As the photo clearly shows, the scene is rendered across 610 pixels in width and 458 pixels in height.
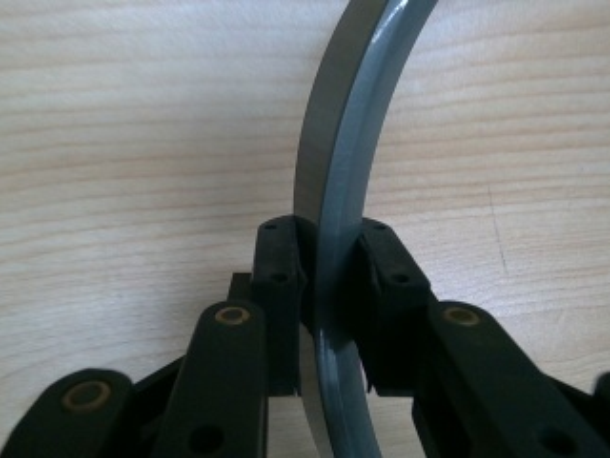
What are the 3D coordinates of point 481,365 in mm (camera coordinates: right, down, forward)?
(26, 20, 63)

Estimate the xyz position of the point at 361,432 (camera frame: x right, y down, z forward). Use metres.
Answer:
(0.013, 0.047, 0.096)

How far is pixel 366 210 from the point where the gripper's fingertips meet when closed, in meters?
0.043

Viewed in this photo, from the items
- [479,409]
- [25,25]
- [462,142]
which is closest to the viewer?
[479,409]

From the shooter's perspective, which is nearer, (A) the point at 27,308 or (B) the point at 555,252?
(A) the point at 27,308

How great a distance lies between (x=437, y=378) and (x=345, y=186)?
4.2 cm

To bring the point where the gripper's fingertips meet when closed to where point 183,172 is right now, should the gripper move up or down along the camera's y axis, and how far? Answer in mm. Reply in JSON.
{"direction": "up", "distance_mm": 25}

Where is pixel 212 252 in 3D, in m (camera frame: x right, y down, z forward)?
(-0.031, 0.008, 0.139)

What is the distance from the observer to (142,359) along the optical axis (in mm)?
137

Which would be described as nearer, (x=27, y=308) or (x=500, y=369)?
(x=500, y=369)

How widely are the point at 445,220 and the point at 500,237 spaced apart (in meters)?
0.025

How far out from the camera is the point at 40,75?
121mm

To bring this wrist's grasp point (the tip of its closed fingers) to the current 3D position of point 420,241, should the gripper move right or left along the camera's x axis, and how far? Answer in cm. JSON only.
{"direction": "right", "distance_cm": 3.9}

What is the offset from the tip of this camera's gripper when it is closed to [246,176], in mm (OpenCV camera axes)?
(-24, -25, 26)

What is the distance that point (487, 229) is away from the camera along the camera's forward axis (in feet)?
0.532

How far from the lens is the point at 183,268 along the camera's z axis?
137mm

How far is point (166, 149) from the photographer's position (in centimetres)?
13.2

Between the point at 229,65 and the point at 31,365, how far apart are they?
0.118m

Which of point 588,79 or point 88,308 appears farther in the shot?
point 588,79

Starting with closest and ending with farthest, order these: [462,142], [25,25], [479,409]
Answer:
[479,409] → [25,25] → [462,142]

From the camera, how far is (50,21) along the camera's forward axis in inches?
4.71

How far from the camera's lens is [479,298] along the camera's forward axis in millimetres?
165

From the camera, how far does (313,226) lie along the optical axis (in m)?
0.093

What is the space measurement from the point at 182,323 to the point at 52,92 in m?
0.084

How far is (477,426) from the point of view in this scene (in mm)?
56

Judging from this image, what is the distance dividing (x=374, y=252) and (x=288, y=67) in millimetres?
79
